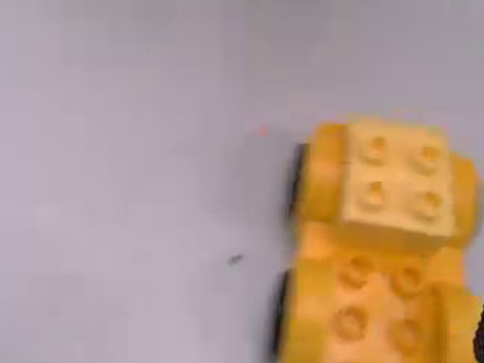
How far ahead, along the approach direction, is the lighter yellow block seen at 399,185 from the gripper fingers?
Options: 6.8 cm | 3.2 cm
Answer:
6.8 cm
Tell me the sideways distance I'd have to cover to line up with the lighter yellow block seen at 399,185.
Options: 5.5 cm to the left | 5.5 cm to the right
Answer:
5.5 cm to the right
